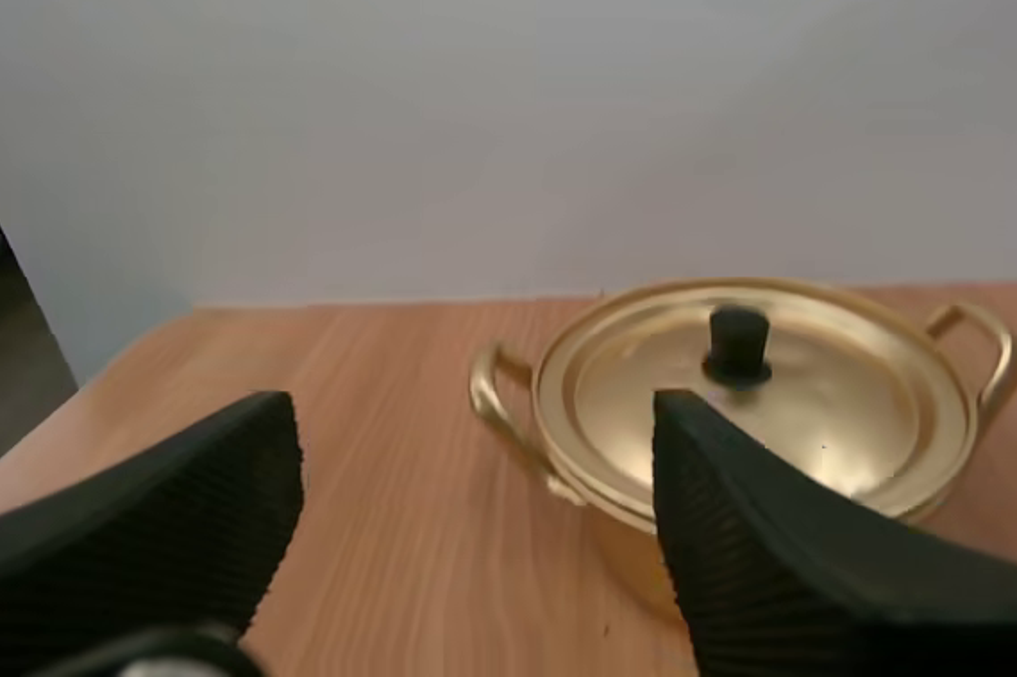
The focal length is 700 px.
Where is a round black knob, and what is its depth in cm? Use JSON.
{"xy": [740, 329], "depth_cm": 26.6}
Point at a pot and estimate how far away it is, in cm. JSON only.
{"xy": [844, 386], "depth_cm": 26.3}
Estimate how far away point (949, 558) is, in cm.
6.0
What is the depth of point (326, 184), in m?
0.495
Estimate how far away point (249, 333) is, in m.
0.494
